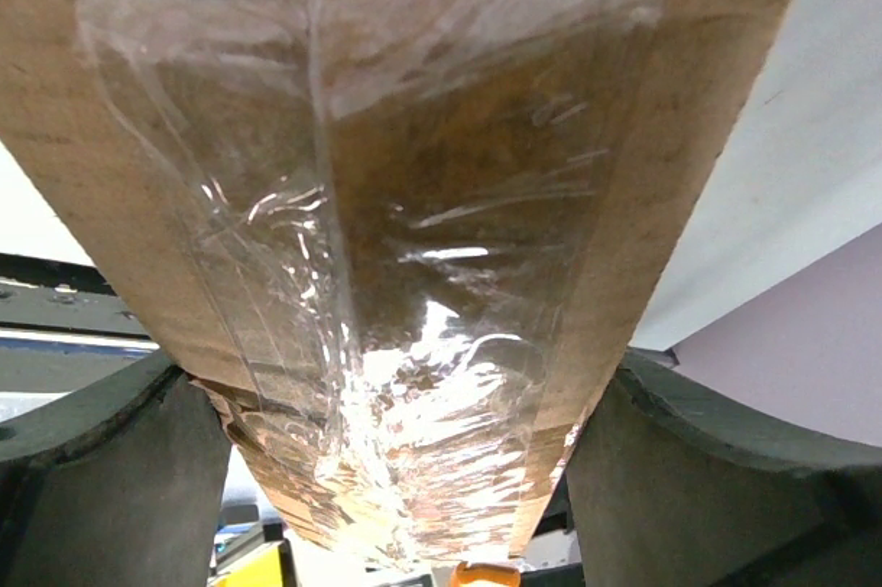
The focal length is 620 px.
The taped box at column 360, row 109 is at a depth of 54 millimeters.
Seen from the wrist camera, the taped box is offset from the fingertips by 2 millimeters to the left.
